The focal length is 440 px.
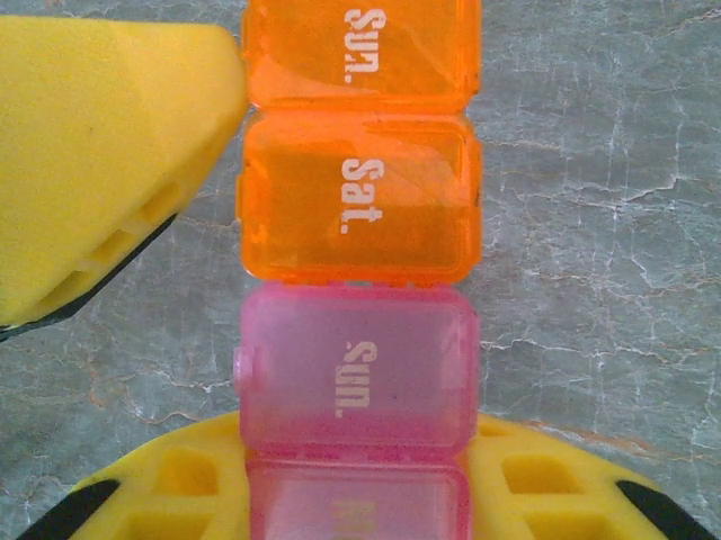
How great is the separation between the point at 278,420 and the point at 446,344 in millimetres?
30

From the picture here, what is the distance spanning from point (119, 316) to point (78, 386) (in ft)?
0.137

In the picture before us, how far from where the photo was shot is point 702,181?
156 mm

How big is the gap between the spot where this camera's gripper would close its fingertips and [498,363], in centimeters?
8.8

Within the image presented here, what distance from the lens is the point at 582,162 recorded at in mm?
169

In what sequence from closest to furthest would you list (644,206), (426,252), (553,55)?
(426,252), (644,206), (553,55)

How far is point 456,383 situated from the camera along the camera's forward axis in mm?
71

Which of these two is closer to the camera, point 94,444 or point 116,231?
point 116,231

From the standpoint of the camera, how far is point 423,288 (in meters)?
0.073

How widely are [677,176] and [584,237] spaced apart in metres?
0.039

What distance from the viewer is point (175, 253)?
219 millimetres

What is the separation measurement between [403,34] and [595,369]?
0.135m

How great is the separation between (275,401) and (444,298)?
0.107 feet

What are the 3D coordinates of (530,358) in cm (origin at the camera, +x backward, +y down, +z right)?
(-16.2, 3.4, 6.1)

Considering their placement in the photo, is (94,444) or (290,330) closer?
(290,330)

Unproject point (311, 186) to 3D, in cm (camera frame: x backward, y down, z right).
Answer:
(-7.2, -1.3, -0.9)

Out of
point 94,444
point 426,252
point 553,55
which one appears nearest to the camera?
point 426,252

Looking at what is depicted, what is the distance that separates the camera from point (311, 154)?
2.86 inches

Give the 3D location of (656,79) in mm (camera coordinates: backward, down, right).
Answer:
(-167, -72, 111)

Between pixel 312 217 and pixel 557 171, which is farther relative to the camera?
pixel 557 171

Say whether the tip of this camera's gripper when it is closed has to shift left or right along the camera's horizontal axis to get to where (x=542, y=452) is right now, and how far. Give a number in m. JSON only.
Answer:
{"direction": "right", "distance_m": 0.029}

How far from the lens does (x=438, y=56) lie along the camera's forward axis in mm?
72

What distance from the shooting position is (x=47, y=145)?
7.5 cm

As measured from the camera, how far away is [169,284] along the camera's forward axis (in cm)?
21.7

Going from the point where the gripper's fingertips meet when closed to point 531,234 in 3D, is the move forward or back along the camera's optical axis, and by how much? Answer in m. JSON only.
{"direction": "forward", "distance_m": 0.077}

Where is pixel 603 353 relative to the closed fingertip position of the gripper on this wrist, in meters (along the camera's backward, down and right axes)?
(-0.062, -0.004, 0.084)

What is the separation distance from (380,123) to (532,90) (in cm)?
13.6
